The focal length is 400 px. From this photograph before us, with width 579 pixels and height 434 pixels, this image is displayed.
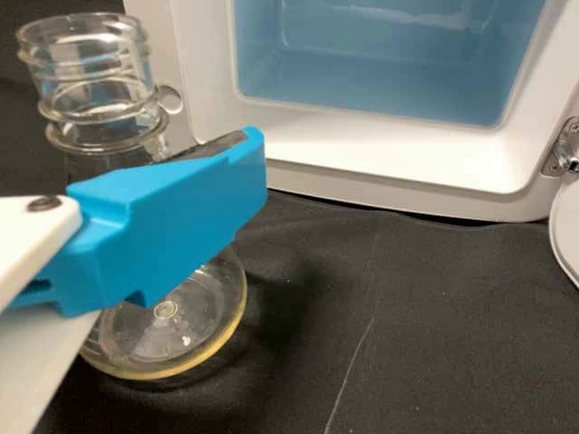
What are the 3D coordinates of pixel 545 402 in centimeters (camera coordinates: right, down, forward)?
(10.9, 7.9, 17.1)

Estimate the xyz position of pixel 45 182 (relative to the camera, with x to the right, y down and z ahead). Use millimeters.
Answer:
(-181, -25, 296)

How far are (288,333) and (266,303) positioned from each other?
0.84 inches

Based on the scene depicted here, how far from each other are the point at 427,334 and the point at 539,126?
137mm

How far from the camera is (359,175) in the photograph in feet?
0.839

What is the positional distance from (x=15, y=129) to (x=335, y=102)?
11.22 inches

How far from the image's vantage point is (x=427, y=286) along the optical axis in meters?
0.218

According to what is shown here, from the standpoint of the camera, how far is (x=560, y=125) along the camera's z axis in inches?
8.25

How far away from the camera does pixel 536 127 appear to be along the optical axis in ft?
0.764

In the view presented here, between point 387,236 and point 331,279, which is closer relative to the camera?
point 331,279

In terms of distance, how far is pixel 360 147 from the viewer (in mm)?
275

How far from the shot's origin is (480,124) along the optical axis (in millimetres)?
296

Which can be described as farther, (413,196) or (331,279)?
(413,196)

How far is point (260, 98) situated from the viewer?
33.0 centimetres

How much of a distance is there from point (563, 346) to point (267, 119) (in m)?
0.229

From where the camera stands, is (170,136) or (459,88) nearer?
(170,136)

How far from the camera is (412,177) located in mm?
249

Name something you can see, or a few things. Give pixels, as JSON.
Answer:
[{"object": "flask", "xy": [106, 124]}]
